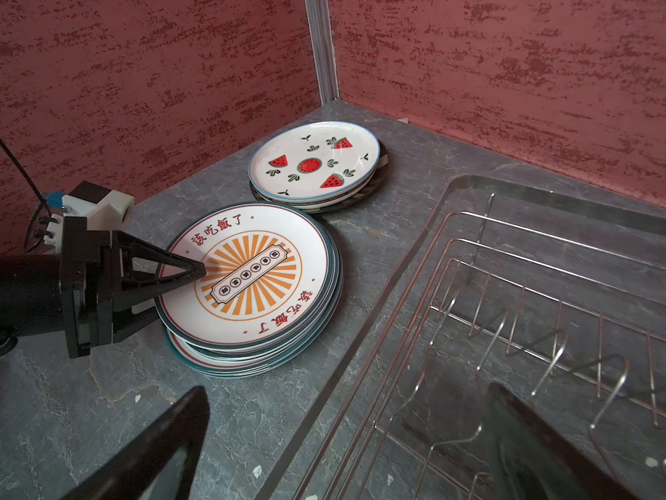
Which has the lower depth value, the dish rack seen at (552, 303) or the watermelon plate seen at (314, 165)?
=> dish rack
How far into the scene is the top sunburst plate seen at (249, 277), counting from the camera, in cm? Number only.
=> 30.8
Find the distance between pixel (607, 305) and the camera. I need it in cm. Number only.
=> 26.3
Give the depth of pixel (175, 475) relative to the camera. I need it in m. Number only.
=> 0.084
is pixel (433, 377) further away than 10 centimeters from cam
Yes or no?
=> yes
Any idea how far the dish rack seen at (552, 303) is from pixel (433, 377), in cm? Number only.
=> 14.3
